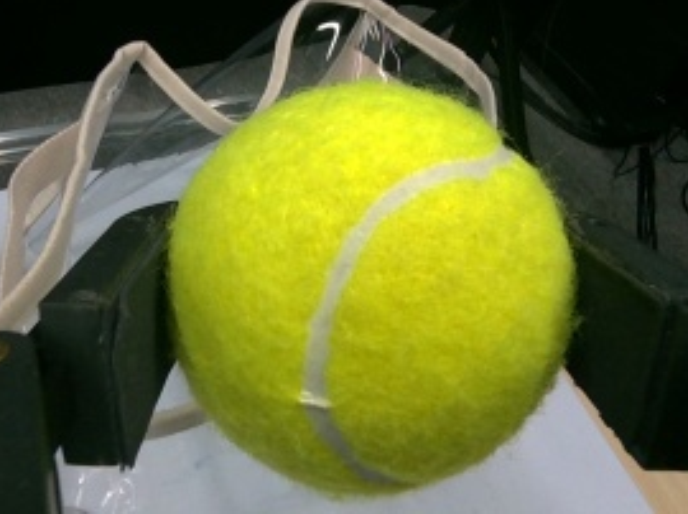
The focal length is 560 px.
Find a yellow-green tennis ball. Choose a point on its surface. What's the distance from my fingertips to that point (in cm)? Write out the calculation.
Where the fingertips would meet: at (353, 240), depth ≈ 11.2 cm
Yellow-green tennis ball: at (373, 258), depth ≈ 6.8 cm
Forward = object depth - fingertip depth = 6.8 - 11.2 = -4.4 cm
Right of the fingertips ≈ -0.1 cm
Down from the fingertips ≈ 0.0 cm
Straight-line distance = sqrt(forward^2 + right^2 + down^2) = sqrt((-4.4)^2 + (-0.1)^2 + 0.0^2) = 4.4 cm
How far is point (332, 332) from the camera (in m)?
0.069
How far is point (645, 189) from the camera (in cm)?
145.8
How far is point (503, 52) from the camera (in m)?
1.421
